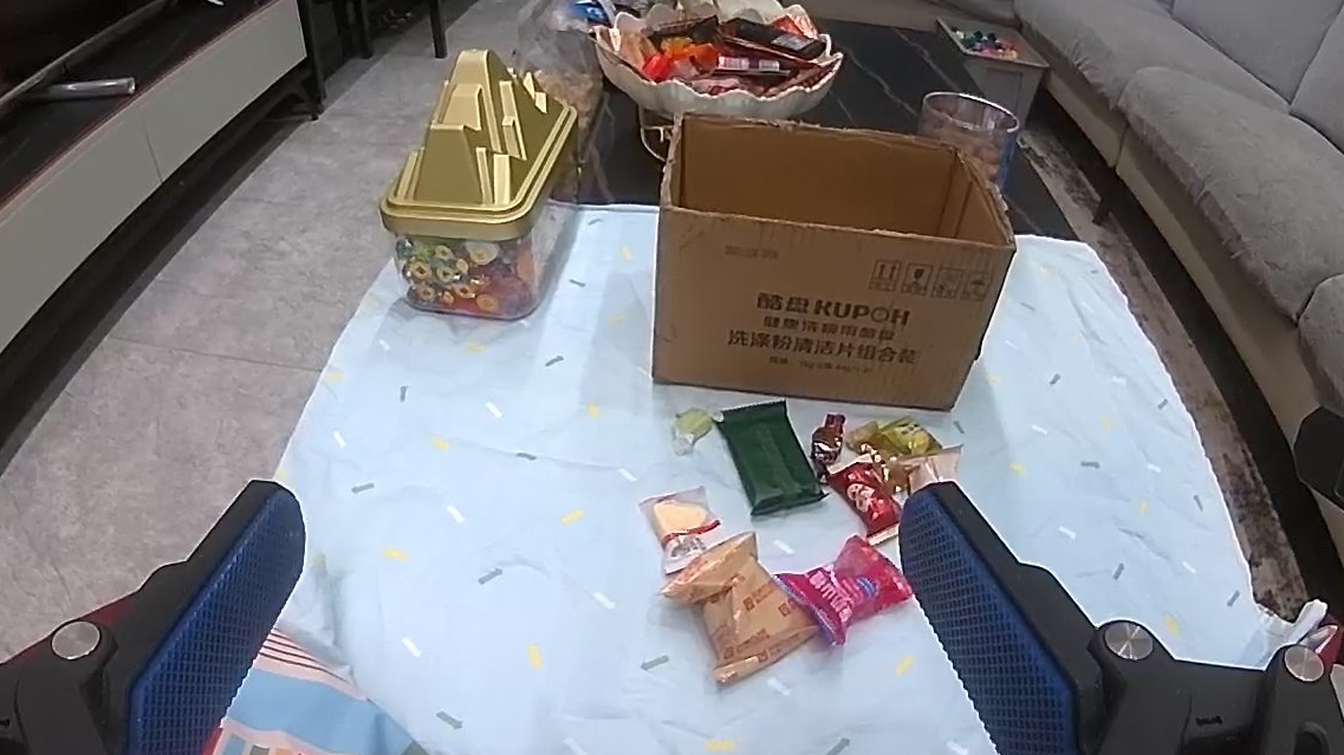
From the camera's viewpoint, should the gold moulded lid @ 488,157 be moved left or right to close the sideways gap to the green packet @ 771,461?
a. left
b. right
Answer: b. right
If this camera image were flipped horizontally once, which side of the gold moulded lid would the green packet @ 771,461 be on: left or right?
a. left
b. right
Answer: a. left
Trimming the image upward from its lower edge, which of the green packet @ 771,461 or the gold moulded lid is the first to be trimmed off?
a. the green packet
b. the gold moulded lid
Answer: a. the green packet
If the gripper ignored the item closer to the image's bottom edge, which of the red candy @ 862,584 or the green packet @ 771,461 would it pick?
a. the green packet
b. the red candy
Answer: a. the green packet
